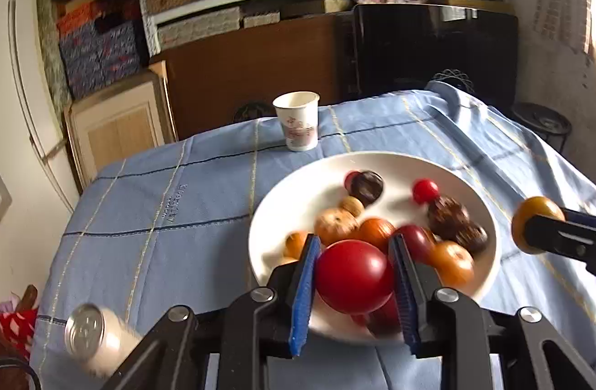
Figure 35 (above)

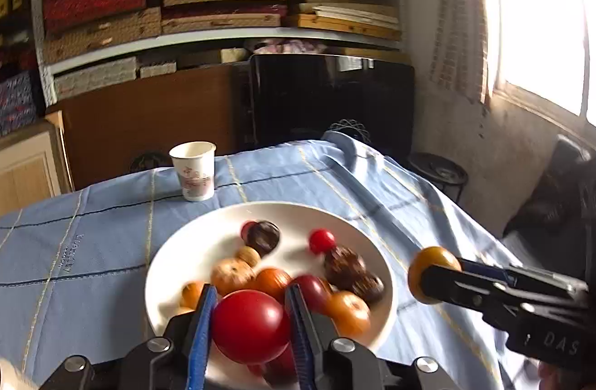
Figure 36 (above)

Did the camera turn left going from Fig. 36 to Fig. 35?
yes

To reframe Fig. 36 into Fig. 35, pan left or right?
left

